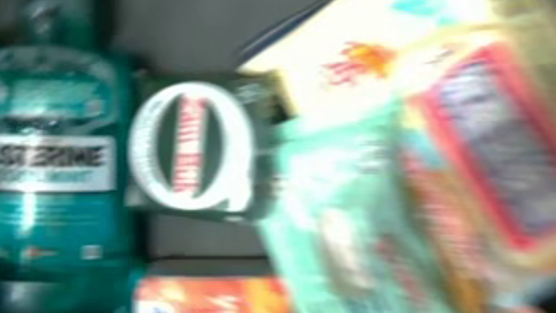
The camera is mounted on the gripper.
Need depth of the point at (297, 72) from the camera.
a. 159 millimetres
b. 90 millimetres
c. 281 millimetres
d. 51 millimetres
c
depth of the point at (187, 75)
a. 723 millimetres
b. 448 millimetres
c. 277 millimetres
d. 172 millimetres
c
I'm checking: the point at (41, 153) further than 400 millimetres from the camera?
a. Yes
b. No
b
